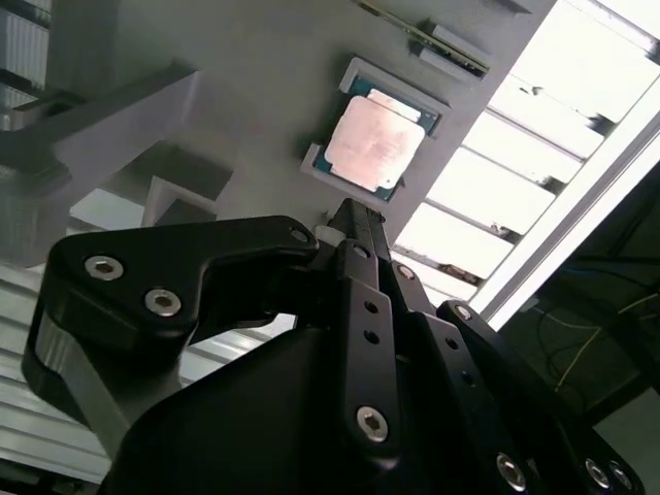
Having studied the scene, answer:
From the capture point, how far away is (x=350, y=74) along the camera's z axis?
19.8 cm

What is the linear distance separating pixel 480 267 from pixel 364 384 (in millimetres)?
228

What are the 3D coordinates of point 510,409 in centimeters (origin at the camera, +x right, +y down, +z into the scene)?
(4.3, 3.9, 9.5)

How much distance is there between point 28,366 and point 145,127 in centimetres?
12.1

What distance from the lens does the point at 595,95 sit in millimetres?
216

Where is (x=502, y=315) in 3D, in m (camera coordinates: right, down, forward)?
(0.127, 0.051, 0.295)

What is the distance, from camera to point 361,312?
0.089m

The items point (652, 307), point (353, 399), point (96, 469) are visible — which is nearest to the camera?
point (353, 399)

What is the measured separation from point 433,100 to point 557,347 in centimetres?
148.3

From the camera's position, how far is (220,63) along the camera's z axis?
209 mm

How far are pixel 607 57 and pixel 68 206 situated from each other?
0.250 meters

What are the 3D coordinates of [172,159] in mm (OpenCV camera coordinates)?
(-91, -50, 237)

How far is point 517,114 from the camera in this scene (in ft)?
0.734

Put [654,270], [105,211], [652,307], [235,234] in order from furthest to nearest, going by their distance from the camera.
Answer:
[652,307] > [654,270] > [105,211] > [235,234]

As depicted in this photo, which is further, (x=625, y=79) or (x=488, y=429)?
(x=625, y=79)

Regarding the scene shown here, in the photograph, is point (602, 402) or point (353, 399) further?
point (602, 402)

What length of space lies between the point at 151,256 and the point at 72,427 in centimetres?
42.2

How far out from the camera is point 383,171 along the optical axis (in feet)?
0.726

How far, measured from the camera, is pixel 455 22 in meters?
0.194

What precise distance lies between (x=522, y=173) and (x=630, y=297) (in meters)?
1.325

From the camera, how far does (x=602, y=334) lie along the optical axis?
1.368 metres

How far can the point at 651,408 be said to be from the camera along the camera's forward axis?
1.457 m
